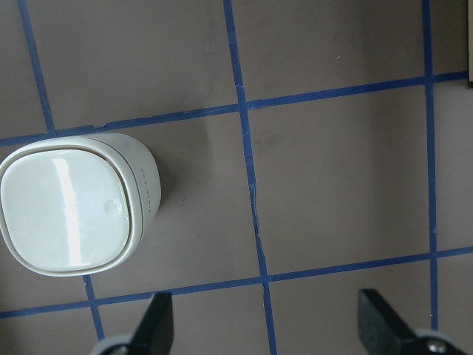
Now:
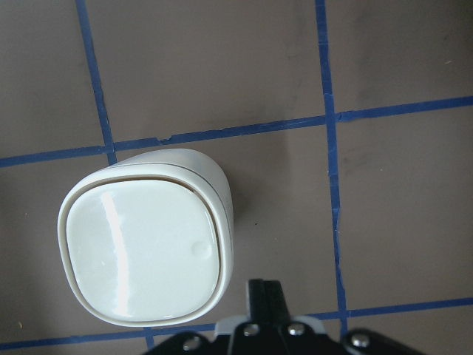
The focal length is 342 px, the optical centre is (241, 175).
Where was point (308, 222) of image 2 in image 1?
[229, 197]
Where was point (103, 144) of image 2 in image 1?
[47, 131]
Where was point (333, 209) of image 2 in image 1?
[250, 185]
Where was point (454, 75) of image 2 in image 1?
[343, 68]
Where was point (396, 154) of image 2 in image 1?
[300, 136]
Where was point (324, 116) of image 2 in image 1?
[237, 104]
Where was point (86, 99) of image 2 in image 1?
[30, 92]
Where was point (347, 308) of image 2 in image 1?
[268, 273]
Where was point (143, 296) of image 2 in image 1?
[66, 249]
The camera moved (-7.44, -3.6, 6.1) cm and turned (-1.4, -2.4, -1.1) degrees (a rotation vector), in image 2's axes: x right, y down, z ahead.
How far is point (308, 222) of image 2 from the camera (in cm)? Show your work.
In image 1: (229, 197)
Lens distortion: small
Without the rotation = (229, 197) rotated by (1.4, 2.4, 1.1) degrees = (243, 189)
Disparity in x = 243 − 308 = -65 px
Pixels from centre = 243 − 241 = 2 px
Depth = (focal length × move right − pixels from centre × move ahead) ÷ disparity = (342 × (-7.44) − 2 × 6.1) ÷ (-65) = (-2544.48 − 12.2) ÷ (-65) = -2556.68 ÷ (-65) = 39.3 cm
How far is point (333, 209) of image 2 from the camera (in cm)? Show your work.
In image 1: (250, 185)
Lens distortion: small
Without the rotation = (250, 185) rotated by (1.4, 2.4, 1.1) degrees = (264, 177)
Disparity in x = 264 − 333 = -69 px
Pixels from centre = 264 − 241 = 23 px
Depth = (focal length × move right − pixels from centre × move ahead) ÷ disparity = (342 × (-7.44) − 23 × 6.1) ÷ (-69) = (-2544.48 − 140.3) ÷ (-69) = -2684.78 ÷ (-69) = 38.9 cm
